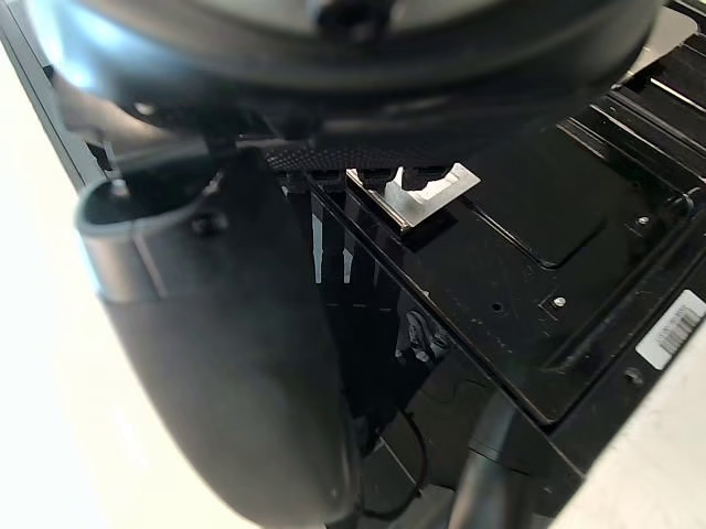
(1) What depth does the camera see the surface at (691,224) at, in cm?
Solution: Roughly 19.0 cm.
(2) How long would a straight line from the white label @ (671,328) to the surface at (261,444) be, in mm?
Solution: Roughly 202 mm.
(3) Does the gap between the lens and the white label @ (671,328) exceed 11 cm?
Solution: Yes.
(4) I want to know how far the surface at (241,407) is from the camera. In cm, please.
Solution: Roughly 6.0 cm.
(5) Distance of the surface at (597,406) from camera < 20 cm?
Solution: Yes.
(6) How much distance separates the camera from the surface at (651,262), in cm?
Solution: Roughly 18.2 cm.
